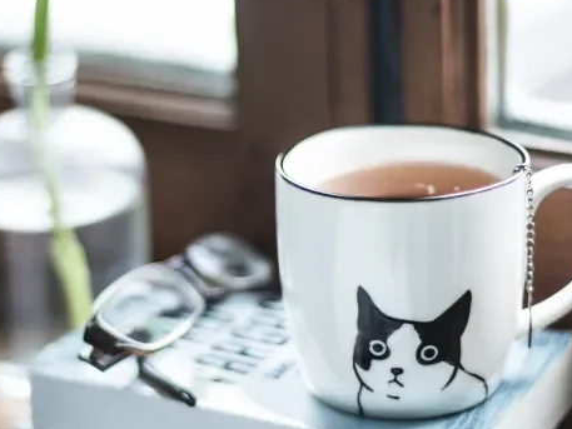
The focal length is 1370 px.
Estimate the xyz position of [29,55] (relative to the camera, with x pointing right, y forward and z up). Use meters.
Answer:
(-0.15, 0.81, 0.09)

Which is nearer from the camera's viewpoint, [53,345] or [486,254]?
[486,254]

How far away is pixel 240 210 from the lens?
849 mm

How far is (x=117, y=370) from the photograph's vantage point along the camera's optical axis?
0.68 metres

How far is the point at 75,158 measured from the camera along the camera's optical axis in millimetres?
811

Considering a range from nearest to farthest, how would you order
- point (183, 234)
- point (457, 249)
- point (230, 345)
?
point (457, 249) < point (230, 345) < point (183, 234)

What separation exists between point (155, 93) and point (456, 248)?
35 cm

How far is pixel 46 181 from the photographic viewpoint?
0.77 meters

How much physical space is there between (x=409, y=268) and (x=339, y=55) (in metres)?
0.22

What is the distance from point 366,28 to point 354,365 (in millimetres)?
224

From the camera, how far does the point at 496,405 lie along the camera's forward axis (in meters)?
0.63

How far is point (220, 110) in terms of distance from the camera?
85cm

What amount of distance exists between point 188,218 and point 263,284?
0.42 feet

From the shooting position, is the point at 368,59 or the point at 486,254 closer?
the point at 486,254

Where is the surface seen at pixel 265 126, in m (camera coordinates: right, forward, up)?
(-0.01, 0.82, 0.05)

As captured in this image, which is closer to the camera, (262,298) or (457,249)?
(457,249)

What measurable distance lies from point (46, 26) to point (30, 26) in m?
0.21

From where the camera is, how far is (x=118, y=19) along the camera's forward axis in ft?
2.97

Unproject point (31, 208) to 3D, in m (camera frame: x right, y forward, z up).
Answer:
(-0.15, 0.80, 0.00)

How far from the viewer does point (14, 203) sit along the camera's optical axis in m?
0.80

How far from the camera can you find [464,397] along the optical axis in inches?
24.5

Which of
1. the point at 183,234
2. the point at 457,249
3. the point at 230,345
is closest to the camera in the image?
the point at 457,249

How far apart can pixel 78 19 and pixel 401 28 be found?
268 mm
